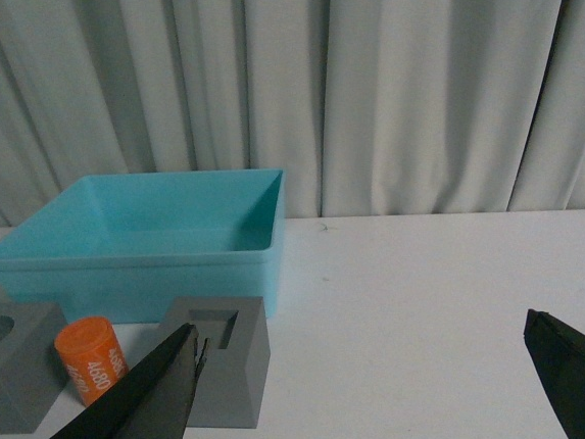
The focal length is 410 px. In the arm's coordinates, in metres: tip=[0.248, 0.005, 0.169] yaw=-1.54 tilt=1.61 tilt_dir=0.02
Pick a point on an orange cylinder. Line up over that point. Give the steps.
Orange cylinder: pixel (86, 345)
Spot straight below the gripper: below the picture
Gap right in the picture ≈ -0.208 m
Gap up in the picture ≈ 0.186 m
Picture right, in the arm's axes = (cos(yaw), sin(yaw)) = (cos(-1.54), sin(-1.54)) = (0.031, -1.000)
Picture up, in the arm's axes = (-sin(yaw), cos(yaw)) = (1.000, 0.031)
Move = gap right * picture right + gap up * picture up = -0.208 * (0.031, -1.000) + 0.186 * (1.000, 0.031) = (0.180, 0.214) m
Goal = tip + move = (0.248, 0.005) + (0.180, 0.214) = (0.428, 0.219) m
Distance to move = sqrt(0.180^2 + 0.214^2) = 0.280 m
Lined up already (within 0.02 m)? 0.280 >= 0.02, so no
